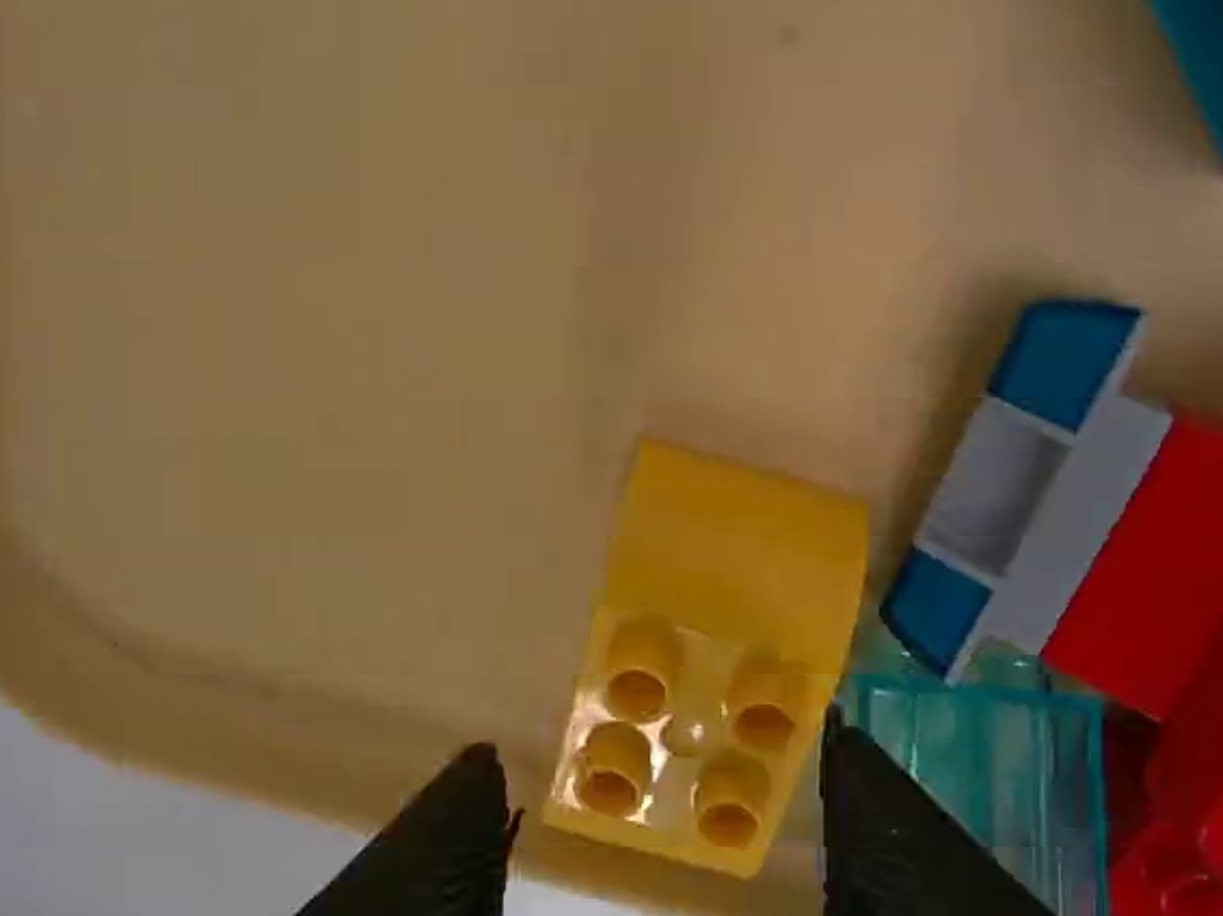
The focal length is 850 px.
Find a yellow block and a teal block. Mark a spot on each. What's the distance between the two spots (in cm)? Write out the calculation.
Yellow block: pixel (714, 653), depth ≈ 10.7 cm
Teal block: pixel (988, 780), depth ≈ 11.4 cm
Offset in the image plane ≈ 4.3 cm
Depth offset = 11.4 - 10.7 = 0.7 cm
Straight-line distance = √(offset in the image plane² + depth offset²) = √(4.3² + 0.7²) = 4.4 cm
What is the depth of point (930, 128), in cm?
10.1
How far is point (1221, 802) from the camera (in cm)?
9.0
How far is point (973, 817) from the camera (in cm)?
11.5
